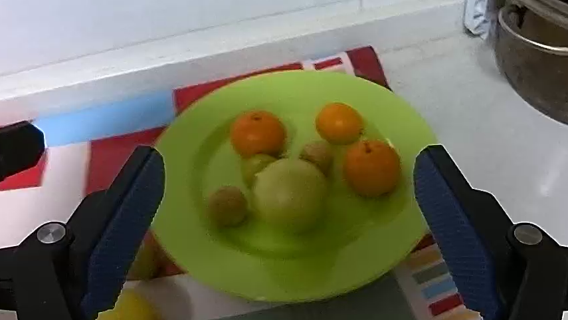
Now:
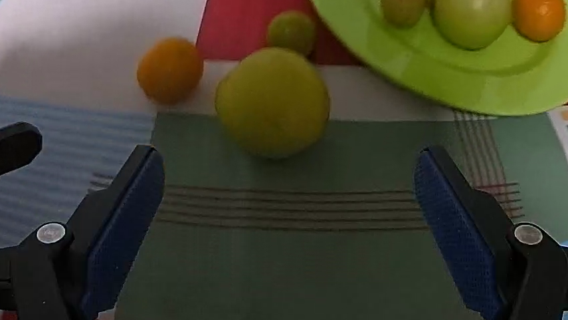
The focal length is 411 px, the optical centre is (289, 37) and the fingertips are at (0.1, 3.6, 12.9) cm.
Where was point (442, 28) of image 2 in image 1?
[269, 221]
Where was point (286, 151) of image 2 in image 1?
out of view
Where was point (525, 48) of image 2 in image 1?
[365, 208]
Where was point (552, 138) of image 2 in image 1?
[396, 295]
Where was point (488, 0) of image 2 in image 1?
[293, 197]
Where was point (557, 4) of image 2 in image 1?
[386, 157]
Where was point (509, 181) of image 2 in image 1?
out of view
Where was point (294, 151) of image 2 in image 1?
out of view
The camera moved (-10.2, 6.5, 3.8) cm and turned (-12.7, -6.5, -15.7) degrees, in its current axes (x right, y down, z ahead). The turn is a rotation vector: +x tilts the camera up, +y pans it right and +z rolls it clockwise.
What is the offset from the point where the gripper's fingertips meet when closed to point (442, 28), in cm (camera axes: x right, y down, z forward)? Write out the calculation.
Same point in image 1: (269, 221)
Lens distortion: too large to triangulate
Depth ≈ 23.4 cm
Right of the camera ≈ 9.2 cm
Down from the camera ≈ -0.5 cm
Offset = (right, down, depth) − fingertips = (9.2, -0.5, 23.4) − (0.1, 3.6, 12.9) = (9.1, -4.1, 10.5) cm
Between the fingers? no
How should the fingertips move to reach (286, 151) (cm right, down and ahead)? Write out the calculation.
Same point in image 1: out of view, so can't triangulate
Depth ≈ 16.9 cm
Right of the camera = (x − centre x) × depth / focal length = (286 − 289) × 16.9 / 411 = -0.1 cm
Down from the camera = (y − centre y) × depth / focal length = (151 − 37) × 16.9 / 411 = 4.7 cm
Offset = (right, down, depth) − fingertips = (-0.1, 4.7, 16.9) − (0.1, 3.6, 12.9) = (-0.2, 1.1, 4.0) cm
Between the fingers? no
